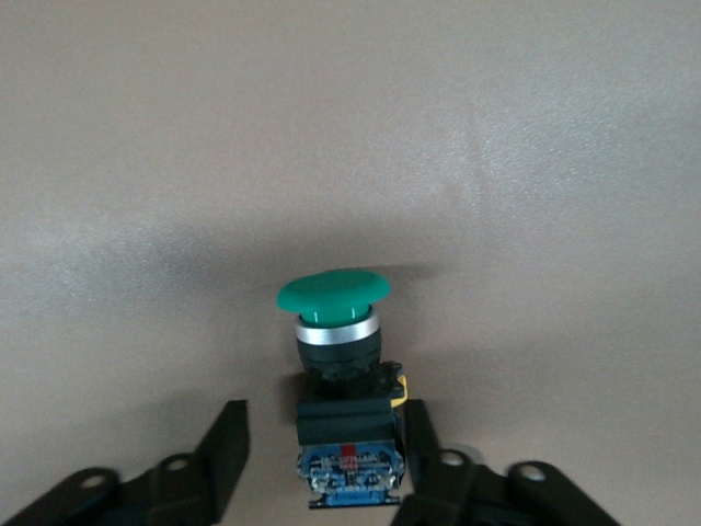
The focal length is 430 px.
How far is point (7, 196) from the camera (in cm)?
16.7
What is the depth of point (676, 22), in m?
0.14
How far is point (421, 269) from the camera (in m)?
0.16
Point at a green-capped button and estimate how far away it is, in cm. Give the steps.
Location: (334, 298)
Edges: (279, 306), (389, 290)
Size in the image = √((389 - 279)² + (306 - 290)²) = 111 px
Real size ≈ 3.6 cm
Distance = focal length × real size / size in the image = 430 × 3.6 / 111 = 13.9 cm
